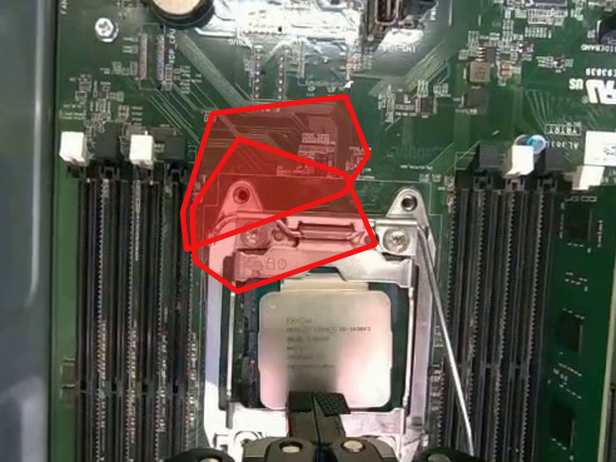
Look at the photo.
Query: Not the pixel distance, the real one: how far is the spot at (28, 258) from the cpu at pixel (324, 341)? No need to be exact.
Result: 10 centimeters
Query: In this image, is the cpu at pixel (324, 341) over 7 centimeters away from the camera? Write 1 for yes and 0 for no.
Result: 1
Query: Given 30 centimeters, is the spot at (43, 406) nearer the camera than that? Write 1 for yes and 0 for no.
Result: 1
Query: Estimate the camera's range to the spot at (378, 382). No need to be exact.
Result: 17 centimeters
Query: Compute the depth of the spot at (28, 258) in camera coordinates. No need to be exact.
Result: 15 centimeters
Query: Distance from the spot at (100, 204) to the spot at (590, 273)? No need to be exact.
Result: 16 centimeters
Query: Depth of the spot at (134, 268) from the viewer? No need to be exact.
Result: 16 centimeters
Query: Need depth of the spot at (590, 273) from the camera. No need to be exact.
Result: 15 centimeters
